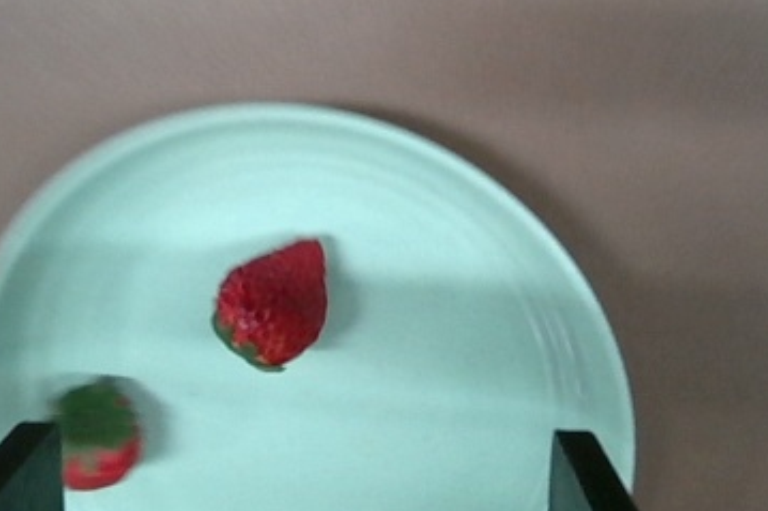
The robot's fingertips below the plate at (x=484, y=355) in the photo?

yes

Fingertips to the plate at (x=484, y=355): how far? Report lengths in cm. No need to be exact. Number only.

10

